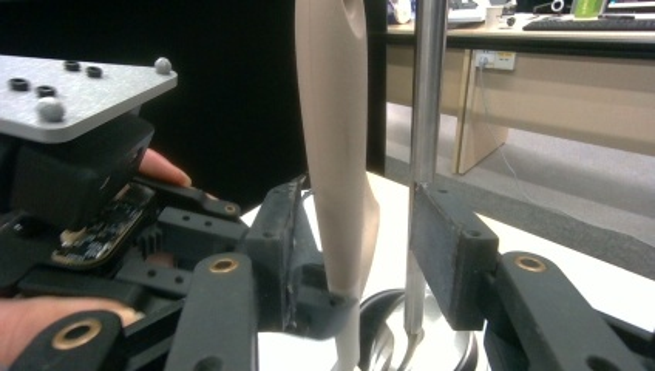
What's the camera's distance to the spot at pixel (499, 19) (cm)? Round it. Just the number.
156
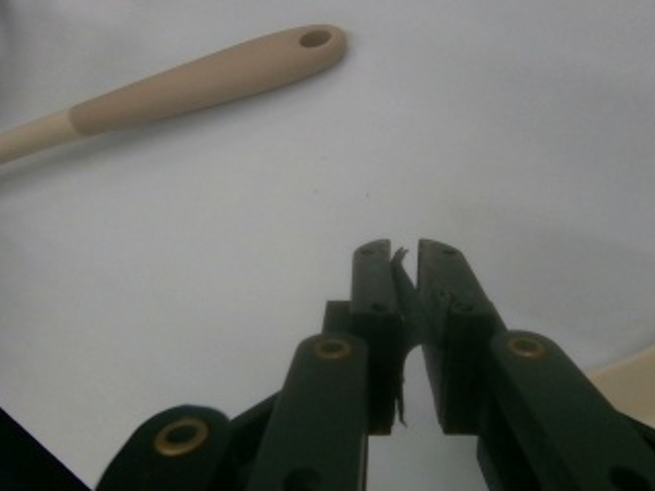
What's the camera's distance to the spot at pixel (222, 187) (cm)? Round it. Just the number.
19
